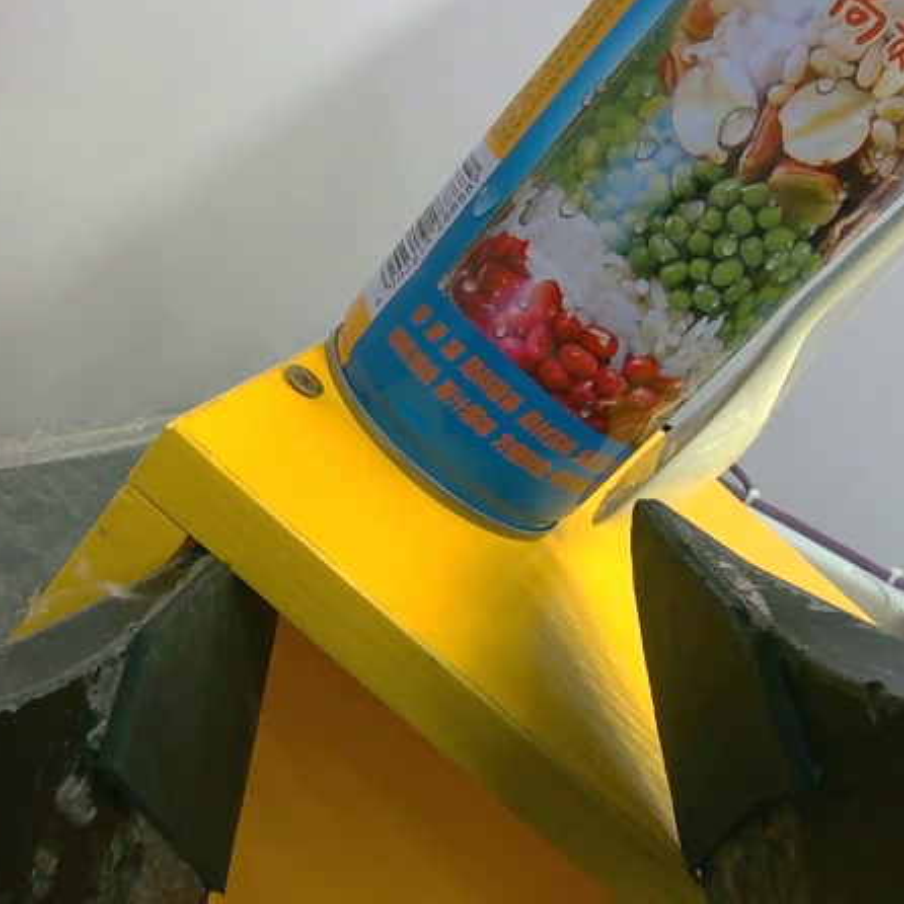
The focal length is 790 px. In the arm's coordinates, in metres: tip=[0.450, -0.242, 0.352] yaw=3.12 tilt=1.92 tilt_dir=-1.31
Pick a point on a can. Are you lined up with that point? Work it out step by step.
Can: at (759, 88)
Where the gripper would land, going straight down: (454, 518)
Gap right in the image ≈ -0.010 m, ignoring height (the point only appears right of the landing spot because of the viewpoint)
Gap up in the image ≈ -0.003 m
Image right, in the arm's axes = (cos(yaw), sin(yaw)) = (cos(3.12), sin(3.12)) = (-1.000, 0.022)
Image up, in the arm's axes = (-sin(yaw), cos(yaw)) = (-0.022, -1.000)
Move = gap right × image right + gap up × image up = -0.010 × (-1.000, 0.022) + (-0.003) × (-0.022, -1.000) = (0.010, 0.003) m
New position = tip + move = (0.450, -0.242) + (0.010, 0.003) = (0.460, -0.239) m
Length of the move = √(0.010² + 0.003²) = 0.010 m
Lined up (within 0.02 m)? 0.010 < 0.02, so yes
